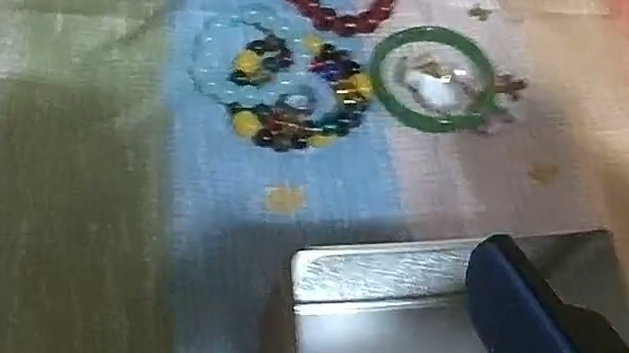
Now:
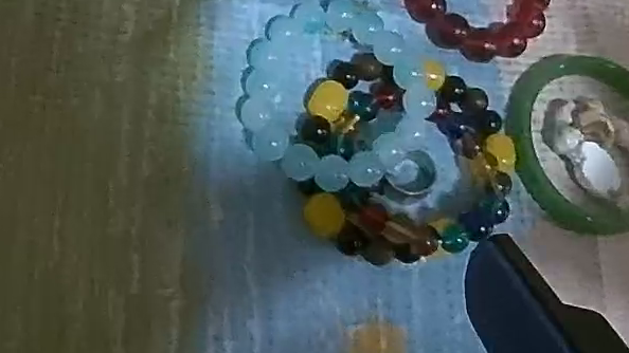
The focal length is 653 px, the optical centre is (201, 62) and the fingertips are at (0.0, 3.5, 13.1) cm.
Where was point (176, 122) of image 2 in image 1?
[151, 79]
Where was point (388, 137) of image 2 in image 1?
[285, 80]
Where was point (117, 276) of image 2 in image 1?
[117, 162]
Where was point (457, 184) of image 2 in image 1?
[334, 106]
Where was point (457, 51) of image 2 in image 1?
[332, 31]
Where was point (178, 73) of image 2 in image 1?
[152, 53]
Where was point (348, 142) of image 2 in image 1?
[260, 82]
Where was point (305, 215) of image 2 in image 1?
[234, 123]
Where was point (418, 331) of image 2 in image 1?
[311, 190]
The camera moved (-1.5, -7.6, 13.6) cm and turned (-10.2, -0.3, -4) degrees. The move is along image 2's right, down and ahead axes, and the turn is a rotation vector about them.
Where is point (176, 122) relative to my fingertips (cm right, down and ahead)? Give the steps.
Match in image 1: (151, 79)
Lens distortion: small
Corrected for the turn = (151, 79) rotated by (10.2, 0.3, 4) degrees = (157, -41)
Shift in y = -41 - 122 = -163 px
Pixels from centre = -41 - 62 = -103 px
Depth = (focal length * move down - pixels from centre * move ahead) / shift = (653 * (-7.6) - (-103) * 13.6) / (-163) = (-4962.8 - (-1400.8)) / (-163) = -3562 / (-163) = 21.9 cm
Right of the camera = (x - centre x) * depth / focal length = (176 - 201) * 21.9 / 653 = -0.8 cm
Down from the camera = (y - centre y) * depth / focal length = (122 - 62) * 21.9 / 653 = 2.0 cm
Offset = (right, down, depth) - fingertips = (-0.8, 2.0, 21.9) - (0.0, 3.5, 13.1) = (-0.8, -1.5, 8.8) cm
Between the fingers? no
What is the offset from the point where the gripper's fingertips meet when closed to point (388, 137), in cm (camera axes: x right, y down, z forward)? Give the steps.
Match in image 1: (285, 80)
Lens distortion: small
Corrected for the turn = (285, 80) rotated by (10.2, 0.3, 4) degrees = (292, -31)
Shift in y = -31 - 137 = -168 px
Pixels from centre = -31 - 62 = -93 px
Depth = (focal length * move down - pixels from centre * move ahead) / shift = (653 * (-7.6) - (-93) * 13.6) / (-168) = (-4962.8 - (-1264.8)) / (-168) = -3698 / (-168) = 22.0 cm
Right of the camera: about 6.5 cm
Down from the camera: about 2.6 cm
Offset = (right, down, depth) - fingertips = (6.5, 2.6, 22.0) - (0.0, 3.5, 13.1) = (6.5, -0.9, 8.9) cm
Between the fingers? no
